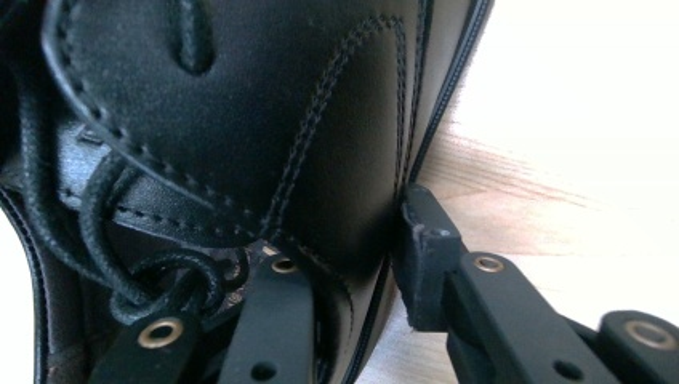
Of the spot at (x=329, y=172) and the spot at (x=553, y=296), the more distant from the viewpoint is the spot at (x=553, y=296).
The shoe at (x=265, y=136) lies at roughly 5.3 centimetres from the camera.
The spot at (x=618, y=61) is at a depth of 9.9 centimetres.
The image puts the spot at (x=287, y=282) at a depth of 7.0 centimetres.
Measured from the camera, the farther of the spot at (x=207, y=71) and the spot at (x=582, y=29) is the spot at (x=582, y=29).
